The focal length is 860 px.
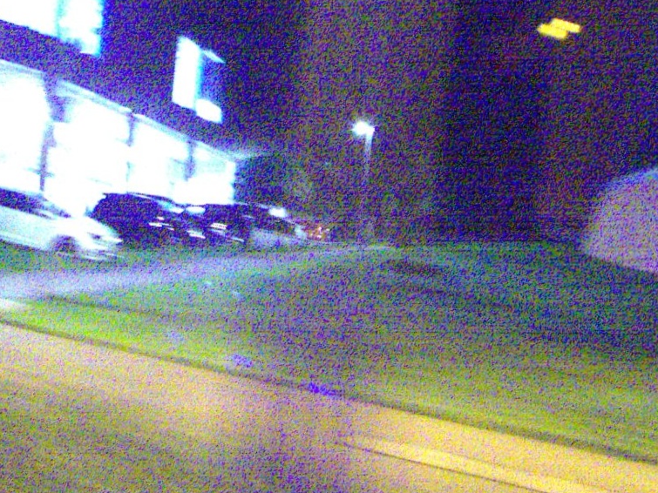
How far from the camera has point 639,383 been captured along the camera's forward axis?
32.0ft

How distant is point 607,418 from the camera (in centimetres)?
834

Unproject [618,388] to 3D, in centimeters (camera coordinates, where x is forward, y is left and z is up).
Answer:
(948, -286, -139)

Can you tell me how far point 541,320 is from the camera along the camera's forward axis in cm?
1344

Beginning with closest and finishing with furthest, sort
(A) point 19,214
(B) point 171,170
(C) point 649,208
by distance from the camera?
(A) point 19,214, (C) point 649,208, (B) point 171,170

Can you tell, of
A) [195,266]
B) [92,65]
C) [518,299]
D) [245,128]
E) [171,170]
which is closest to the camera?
[518,299]

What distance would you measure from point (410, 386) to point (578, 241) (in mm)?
25869

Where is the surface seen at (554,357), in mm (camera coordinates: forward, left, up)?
(10603, -2521, -1233)

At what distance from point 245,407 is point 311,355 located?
13.8ft

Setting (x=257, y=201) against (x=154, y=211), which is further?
(x=257, y=201)

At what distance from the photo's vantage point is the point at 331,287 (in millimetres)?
2975

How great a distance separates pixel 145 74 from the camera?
29966 mm

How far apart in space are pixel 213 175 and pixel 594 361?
43.0m

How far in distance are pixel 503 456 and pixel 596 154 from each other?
2904 centimetres

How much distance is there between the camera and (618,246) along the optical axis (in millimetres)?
24968

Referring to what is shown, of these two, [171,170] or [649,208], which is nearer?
[649,208]

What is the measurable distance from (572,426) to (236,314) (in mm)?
5298

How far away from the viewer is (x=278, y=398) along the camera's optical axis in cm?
768

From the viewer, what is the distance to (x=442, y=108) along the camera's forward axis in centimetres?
3539

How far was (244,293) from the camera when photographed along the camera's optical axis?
14613 millimetres

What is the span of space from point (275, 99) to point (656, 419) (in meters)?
39.4

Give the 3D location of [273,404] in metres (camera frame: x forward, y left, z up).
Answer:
(7.33, 0.49, -1.29)

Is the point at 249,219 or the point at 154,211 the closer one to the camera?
the point at 154,211
